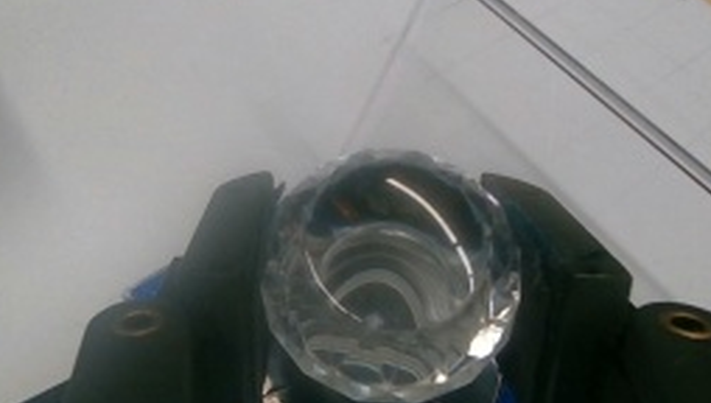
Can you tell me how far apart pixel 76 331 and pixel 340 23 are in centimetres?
17.6

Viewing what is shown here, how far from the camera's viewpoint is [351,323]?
0.084 m

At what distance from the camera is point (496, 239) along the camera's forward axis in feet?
0.287

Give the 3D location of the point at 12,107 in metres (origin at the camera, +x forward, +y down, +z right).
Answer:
(0.244, -0.039, -0.142)

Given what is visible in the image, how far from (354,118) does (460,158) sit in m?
0.047

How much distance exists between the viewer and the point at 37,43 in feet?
0.867

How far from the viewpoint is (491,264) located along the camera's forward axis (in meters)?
0.087

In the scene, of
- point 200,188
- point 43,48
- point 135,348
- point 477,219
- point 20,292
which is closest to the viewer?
point 135,348

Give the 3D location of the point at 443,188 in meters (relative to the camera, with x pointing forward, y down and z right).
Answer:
(0.089, -0.002, 0.013)

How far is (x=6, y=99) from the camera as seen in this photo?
24.6cm

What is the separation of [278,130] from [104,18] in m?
0.103

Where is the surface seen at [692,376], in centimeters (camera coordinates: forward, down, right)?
(6.3, 1.8, 3.4)

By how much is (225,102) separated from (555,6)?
16.9 cm

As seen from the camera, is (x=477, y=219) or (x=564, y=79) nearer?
(x=477, y=219)

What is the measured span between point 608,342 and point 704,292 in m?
0.175

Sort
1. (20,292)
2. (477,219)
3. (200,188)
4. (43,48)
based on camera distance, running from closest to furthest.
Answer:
(477,219) → (20,292) → (200,188) → (43,48)

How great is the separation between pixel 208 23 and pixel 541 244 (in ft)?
0.765

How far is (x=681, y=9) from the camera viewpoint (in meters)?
0.309

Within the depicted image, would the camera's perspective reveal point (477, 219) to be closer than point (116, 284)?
Yes

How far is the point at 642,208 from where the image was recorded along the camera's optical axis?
0.244 m

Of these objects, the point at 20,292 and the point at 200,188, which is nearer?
the point at 20,292

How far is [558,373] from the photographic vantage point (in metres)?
0.080

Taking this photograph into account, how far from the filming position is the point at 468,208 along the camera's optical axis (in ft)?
0.291
